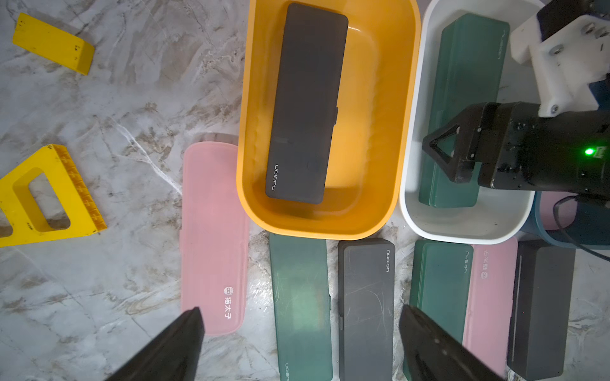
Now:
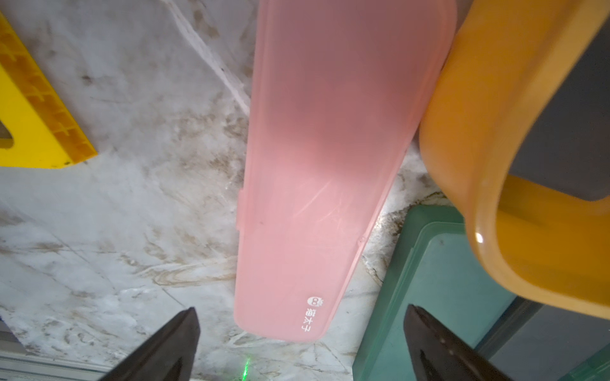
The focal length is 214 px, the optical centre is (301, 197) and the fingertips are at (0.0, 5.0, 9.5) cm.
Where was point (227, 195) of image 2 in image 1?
[175, 238]
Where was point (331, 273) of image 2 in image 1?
[234, 268]
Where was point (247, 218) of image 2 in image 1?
[184, 242]
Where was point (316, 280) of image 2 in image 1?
[226, 274]
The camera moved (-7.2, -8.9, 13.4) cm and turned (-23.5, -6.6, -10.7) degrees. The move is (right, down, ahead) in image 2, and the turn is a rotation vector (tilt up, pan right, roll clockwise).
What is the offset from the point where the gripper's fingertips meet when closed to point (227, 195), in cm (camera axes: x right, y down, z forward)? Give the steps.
Same point in image 1: (175, 238)
Lens distortion: small, but non-square pixels can throw off triangulation
Depth by eye ≈ 13.4 cm
Right of the camera = (x - centre x) · depth / focal length = (227 - 301) · 13.4 / 214 = -4.6 cm
Down from the camera = (y - centre y) · depth / focal length = (195 - 197) · 13.4 / 214 = -0.1 cm
From the fingertips = (right, down, depth) - fingertips = (-4.6, -0.1, 13.4) - (0.0, 5.0, 9.5) = (-4.6, -5.1, 3.9) cm
If I closed now, would that point be between the fingertips? no
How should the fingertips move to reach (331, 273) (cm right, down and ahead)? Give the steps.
Same point in image 1: (234, 268)
Lens distortion: small
With the camera's turn undone = (234, 268) rotated by (23.5, 6.6, 10.7) degrees = (259, 167)
Disparity in y = 167 - 273 = -106 px
Pixels from centre = 167 - 197 = -30 px
Depth = (focal length · move down - pixels from centre · move ahead) / disparity = (214 · (-8.9) - (-30) · 13.4) / (-106) = (-1904.6 - (-402)) / (-106) = -1502.6 / (-106) = 14.2 cm
Right of the camera ≈ 2.0 cm
Down from the camera ≈ 4.7 cm
From the fingertips = (right, down, depth) - fingertips = (2.0, 4.7, 14.2) - (0.0, 5.0, 9.5) = (2.0, -0.3, 4.7) cm
If I closed now, would that point be between the fingertips? no
